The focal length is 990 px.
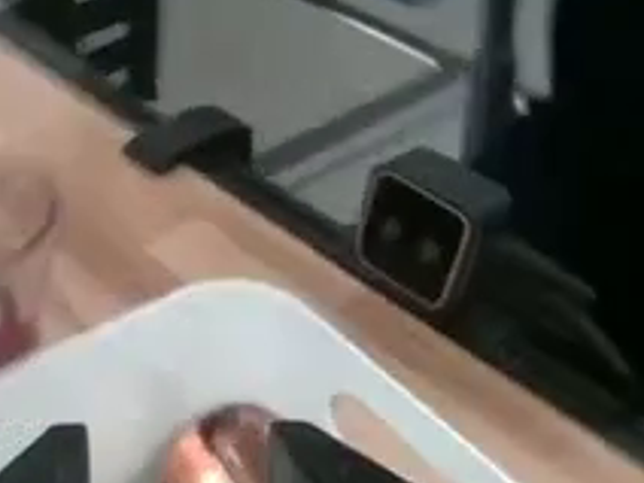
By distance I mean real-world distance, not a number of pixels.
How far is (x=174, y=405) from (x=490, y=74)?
0.85 m

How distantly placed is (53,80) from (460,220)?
0.25 meters

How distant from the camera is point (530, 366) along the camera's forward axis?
38.2 centimetres

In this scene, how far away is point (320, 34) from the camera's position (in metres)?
2.47

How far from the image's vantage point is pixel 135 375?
262mm

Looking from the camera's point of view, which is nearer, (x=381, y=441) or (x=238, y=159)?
(x=381, y=441)

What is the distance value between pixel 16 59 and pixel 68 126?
76 mm

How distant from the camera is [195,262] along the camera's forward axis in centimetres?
40.8

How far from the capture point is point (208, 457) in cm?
27.7

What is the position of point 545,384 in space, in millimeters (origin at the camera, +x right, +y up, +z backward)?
(77, -52, -377)

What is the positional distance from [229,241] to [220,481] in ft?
0.53

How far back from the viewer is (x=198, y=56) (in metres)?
2.36

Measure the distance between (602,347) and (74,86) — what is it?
291 mm

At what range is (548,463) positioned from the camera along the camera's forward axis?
0.35m

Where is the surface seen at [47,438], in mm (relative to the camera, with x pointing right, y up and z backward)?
(-28, -20, -97)

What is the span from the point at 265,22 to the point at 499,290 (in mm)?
2223

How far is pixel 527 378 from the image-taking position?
0.38 metres

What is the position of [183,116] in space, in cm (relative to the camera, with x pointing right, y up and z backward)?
(-6.8, 6.0, -47.8)

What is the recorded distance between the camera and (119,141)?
47.1 cm
